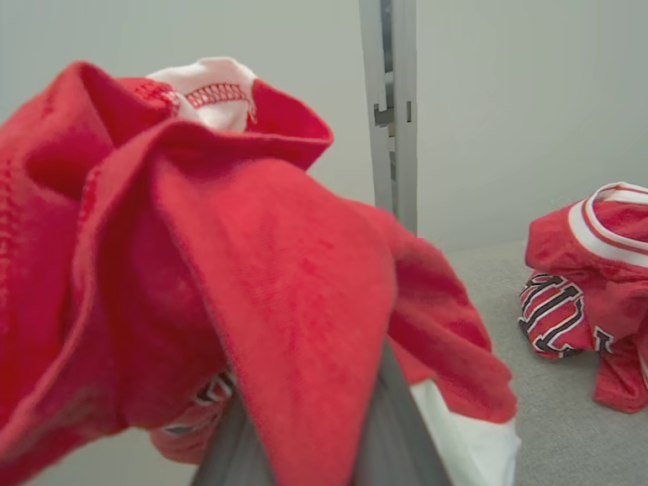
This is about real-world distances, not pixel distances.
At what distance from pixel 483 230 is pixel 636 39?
396mm

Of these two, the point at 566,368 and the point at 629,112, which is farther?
the point at 629,112

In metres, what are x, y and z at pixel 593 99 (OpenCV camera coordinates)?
(0.464, -0.247, 0.721)

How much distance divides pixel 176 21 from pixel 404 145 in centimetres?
41.3

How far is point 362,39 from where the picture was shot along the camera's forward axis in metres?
0.648

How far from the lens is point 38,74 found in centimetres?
60.1

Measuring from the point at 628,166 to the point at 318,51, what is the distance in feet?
2.011

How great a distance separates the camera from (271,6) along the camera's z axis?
60.8cm

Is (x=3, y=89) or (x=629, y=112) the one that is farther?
(x=629, y=112)

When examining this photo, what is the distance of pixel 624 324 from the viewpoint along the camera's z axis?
0.921 feet

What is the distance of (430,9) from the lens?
0.635 m

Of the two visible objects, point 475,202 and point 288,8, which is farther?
point 475,202

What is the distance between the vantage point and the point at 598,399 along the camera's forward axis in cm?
29.5

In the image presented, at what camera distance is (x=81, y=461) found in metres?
0.688

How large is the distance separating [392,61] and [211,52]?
0.288 meters

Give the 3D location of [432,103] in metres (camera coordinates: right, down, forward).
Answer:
(0.181, -0.234, 0.699)

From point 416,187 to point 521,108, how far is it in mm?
217

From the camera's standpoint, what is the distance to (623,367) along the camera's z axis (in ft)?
0.972

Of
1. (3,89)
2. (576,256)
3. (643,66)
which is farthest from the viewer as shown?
(643,66)

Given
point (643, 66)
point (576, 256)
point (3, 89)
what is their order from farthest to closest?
point (643, 66) > point (3, 89) > point (576, 256)

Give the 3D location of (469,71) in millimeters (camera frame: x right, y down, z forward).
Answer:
(237, -279, 681)

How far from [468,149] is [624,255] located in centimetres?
49.9

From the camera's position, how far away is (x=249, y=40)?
2.049 ft
